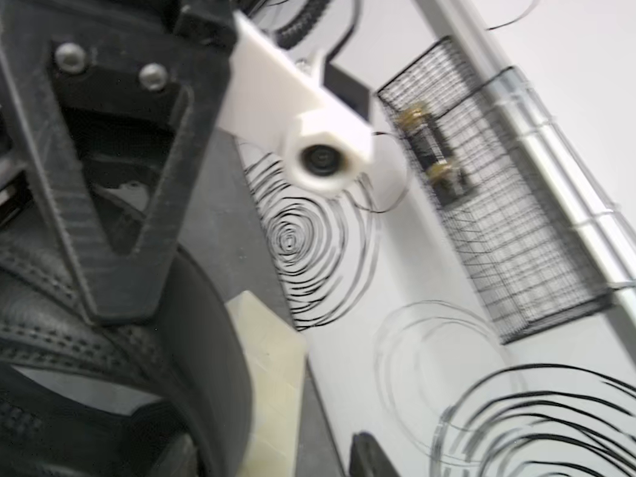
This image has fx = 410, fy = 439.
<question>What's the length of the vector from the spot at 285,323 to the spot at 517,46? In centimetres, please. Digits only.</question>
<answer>48</answer>
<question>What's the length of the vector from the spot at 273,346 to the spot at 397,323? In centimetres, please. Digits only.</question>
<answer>19</answer>
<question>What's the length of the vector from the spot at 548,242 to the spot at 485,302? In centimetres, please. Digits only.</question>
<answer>10</answer>
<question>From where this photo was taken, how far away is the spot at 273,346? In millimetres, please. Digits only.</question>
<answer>576</answer>
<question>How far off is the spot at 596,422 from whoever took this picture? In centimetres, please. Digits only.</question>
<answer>50</answer>
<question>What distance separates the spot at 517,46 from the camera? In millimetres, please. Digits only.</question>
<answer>562</answer>
